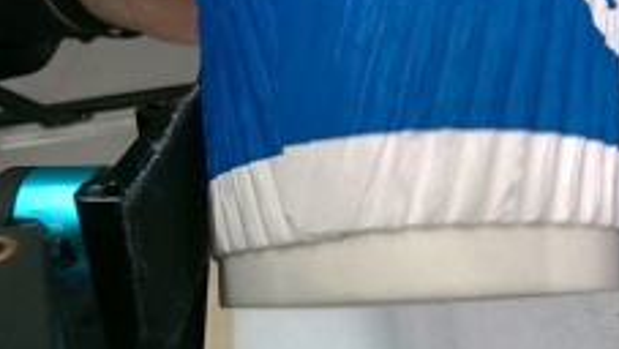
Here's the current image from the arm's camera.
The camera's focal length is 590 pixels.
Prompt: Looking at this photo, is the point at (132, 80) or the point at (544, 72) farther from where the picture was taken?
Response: The point at (132, 80).

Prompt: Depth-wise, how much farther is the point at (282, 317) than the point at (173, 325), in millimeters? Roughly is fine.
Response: 166 mm.

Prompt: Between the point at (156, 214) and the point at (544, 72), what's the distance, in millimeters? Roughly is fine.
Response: 54 mm.

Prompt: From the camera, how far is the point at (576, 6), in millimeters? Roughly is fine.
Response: 69 mm.

